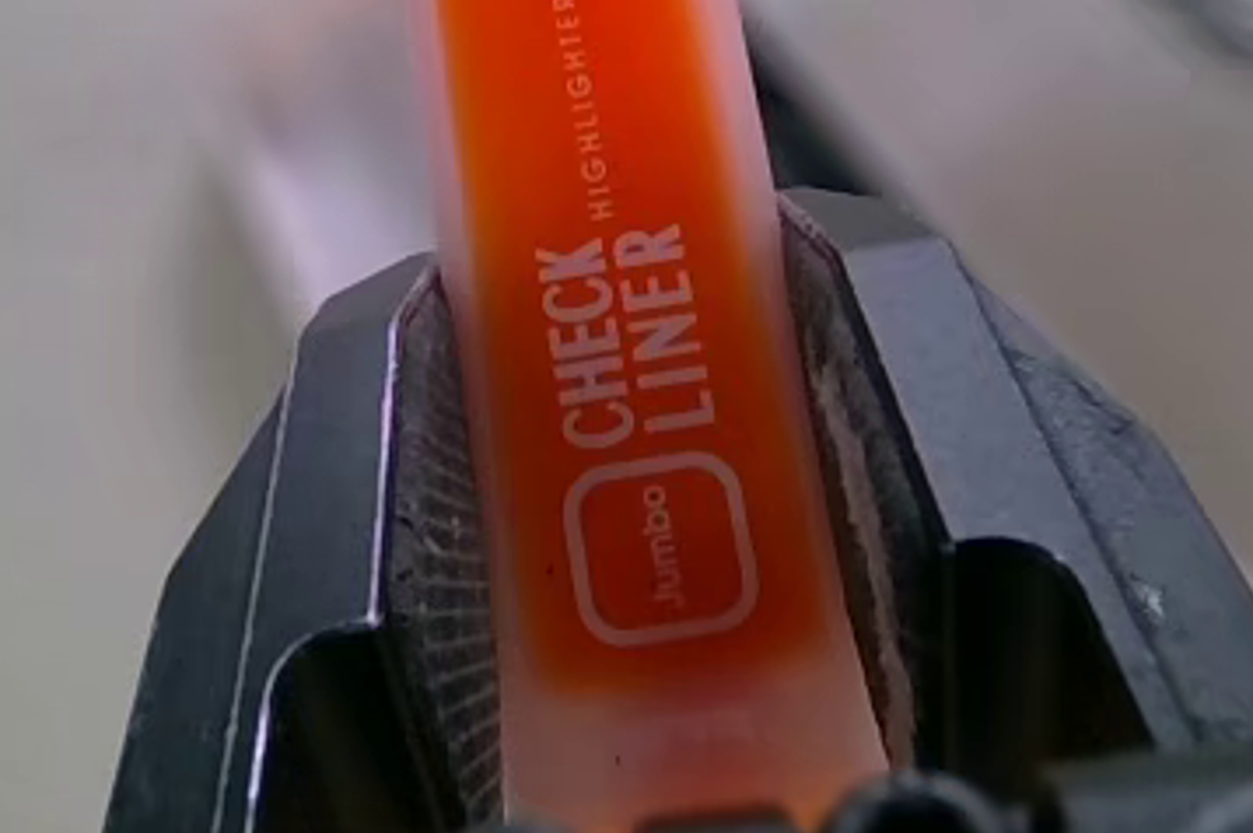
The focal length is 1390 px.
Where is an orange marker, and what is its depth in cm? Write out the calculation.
Position in the image: (677, 659)
Edge pixels: (459, 339), (782, 276)
Size in pixels = √((782 − 459)² + (339 − 276)²) = 329 px
Actual size ≈ 2.3 cm
Distance from the camera = focal length × actual size / size in pixels = 1390 × 2.3 / 329 = 9.7 cm
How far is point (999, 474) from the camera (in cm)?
6.5
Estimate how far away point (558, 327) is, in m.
0.095
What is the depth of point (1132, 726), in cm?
5.7
